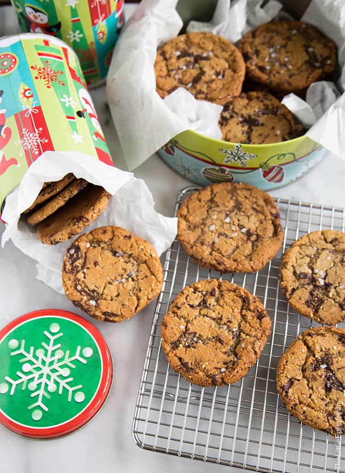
Find the distance between the round holiday tin at 239,160 and the camera. Answer: Looks like 27.8 inches.
The chocolate chunk cookie at 215,332 and the round holiday tin at 239,160: distance? Answer: About 6.3 inches.
Measure the spot at pixel 238,28 to the spot at pixel 80,301, straight line. Answer: Around 13.0 inches, point to point.
how far is the spot at pixel 240,119 from the spot at pixel 189,332 in real life Answer: About 8.6 inches apart.
